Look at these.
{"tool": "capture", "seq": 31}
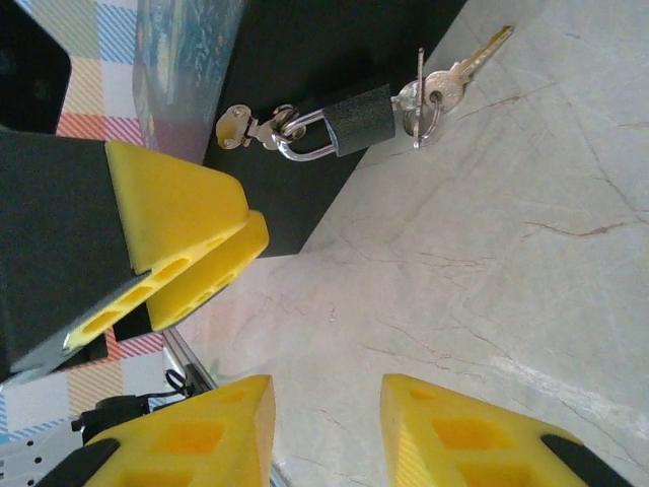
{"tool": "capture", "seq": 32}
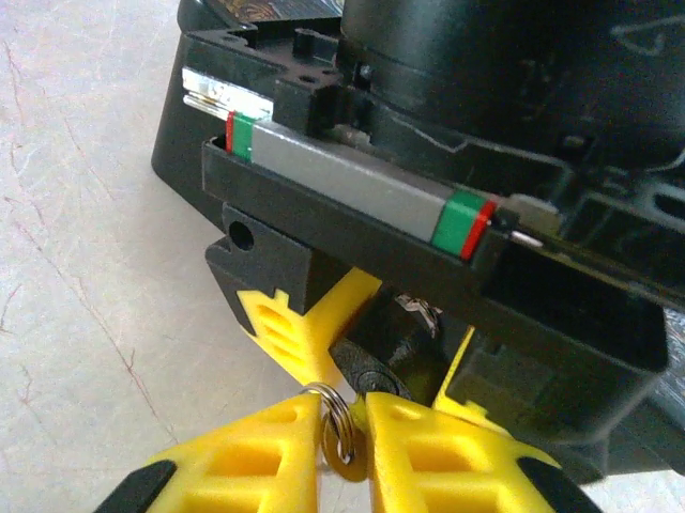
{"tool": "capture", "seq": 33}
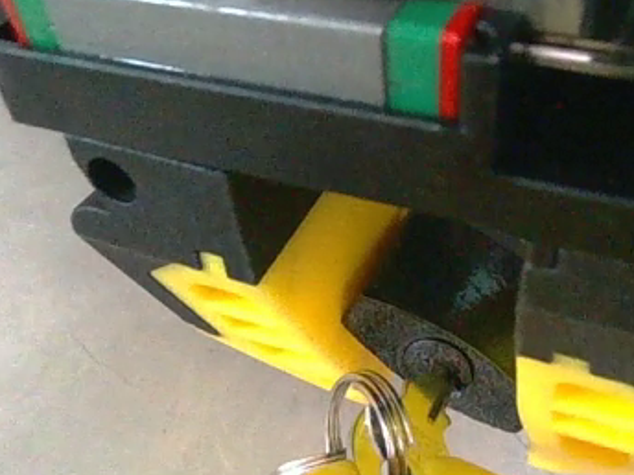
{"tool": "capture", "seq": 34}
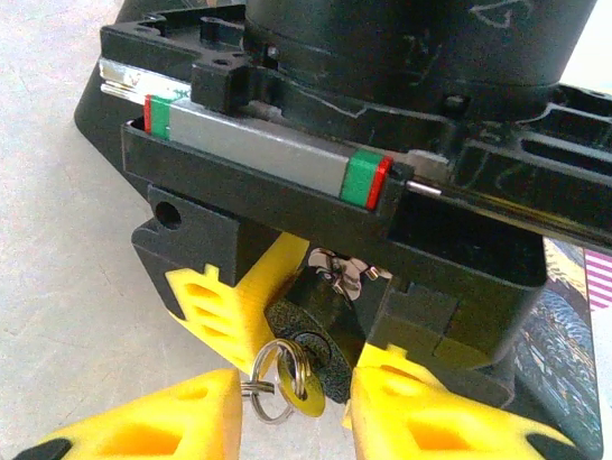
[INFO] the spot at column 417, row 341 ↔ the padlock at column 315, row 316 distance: 3.6 cm
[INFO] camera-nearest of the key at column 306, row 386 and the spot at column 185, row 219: the spot at column 185, row 219
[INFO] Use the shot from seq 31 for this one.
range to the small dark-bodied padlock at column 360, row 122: 15.8 cm
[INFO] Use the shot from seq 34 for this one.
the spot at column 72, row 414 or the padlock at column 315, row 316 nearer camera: the padlock at column 315, row 316
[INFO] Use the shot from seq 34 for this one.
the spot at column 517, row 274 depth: 6.3 cm
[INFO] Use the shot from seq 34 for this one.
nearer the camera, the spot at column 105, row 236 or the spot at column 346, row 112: the spot at column 346, row 112
